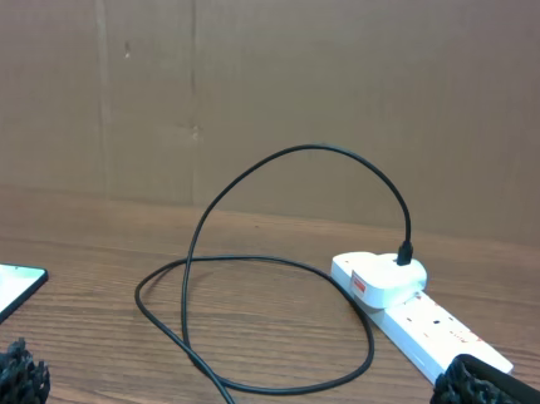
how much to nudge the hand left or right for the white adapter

12.6 cm right

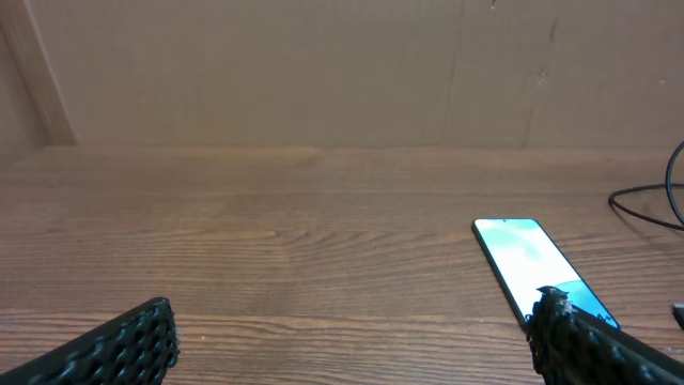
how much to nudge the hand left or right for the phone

18.6 cm right

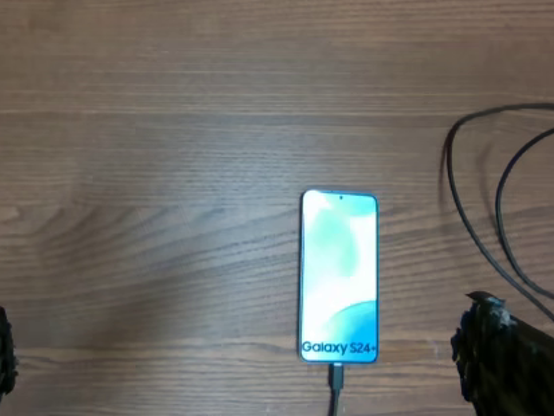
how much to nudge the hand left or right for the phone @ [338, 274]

11.0 cm right

